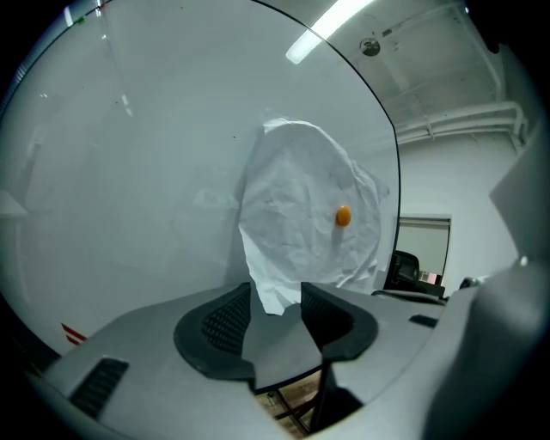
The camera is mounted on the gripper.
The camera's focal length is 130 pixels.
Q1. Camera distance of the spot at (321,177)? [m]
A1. Roughly 0.146 m.

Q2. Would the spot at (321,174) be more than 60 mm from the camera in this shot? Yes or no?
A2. Yes

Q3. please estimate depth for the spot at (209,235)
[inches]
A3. Estimated at 3.8 in.

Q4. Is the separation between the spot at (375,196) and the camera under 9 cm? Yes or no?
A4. No

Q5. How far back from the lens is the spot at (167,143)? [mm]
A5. That's 75 mm.

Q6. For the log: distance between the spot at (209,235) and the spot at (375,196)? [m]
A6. Looks like 0.292 m.

